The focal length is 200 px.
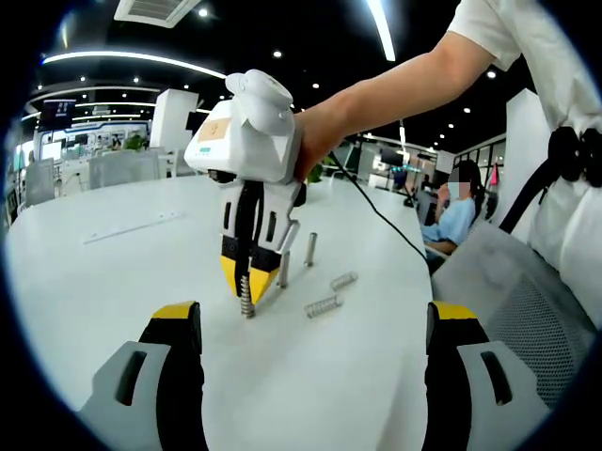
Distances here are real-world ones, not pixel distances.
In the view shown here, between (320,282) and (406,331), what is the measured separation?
0.151 meters

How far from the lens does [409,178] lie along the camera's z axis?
4.668 metres

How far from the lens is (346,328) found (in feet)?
0.694

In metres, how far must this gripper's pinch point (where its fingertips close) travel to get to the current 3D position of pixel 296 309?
0.131

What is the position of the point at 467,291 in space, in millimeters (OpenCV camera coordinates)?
(257, 116, 231)

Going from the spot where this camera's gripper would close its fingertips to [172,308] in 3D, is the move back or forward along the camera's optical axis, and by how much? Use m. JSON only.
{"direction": "back", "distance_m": 0.040}

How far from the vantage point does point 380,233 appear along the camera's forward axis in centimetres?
56.8

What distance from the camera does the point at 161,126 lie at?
3876 mm

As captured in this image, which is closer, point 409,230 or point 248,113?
point 248,113

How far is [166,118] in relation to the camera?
12.820 ft

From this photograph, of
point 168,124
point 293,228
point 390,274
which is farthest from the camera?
point 168,124

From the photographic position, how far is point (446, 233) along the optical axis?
97.2cm

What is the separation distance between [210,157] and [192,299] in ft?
0.633

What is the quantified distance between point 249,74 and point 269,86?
1.5 centimetres

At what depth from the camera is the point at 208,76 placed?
3582 mm

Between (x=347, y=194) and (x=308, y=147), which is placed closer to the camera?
(x=308, y=147)

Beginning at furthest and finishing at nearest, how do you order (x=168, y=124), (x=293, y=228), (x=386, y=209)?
(x=168, y=124)
(x=386, y=209)
(x=293, y=228)

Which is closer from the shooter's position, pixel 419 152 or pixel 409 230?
pixel 409 230

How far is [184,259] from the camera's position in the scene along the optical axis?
0.913ft

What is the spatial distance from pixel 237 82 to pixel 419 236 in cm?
68.0

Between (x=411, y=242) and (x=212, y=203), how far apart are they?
0.622 metres

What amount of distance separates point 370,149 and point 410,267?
18.279 feet

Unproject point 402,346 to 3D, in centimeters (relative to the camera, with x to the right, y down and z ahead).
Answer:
(11.1, 15.1, 18.5)

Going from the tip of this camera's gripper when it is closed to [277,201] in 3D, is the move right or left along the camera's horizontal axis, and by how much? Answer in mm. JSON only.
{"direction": "left", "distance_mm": 29}

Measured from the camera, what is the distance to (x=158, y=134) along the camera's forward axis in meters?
3.968

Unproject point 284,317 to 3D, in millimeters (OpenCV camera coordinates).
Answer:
(-29, 115, 217)

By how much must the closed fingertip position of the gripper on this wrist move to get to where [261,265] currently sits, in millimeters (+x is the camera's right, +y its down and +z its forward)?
(-46, -18, 56)
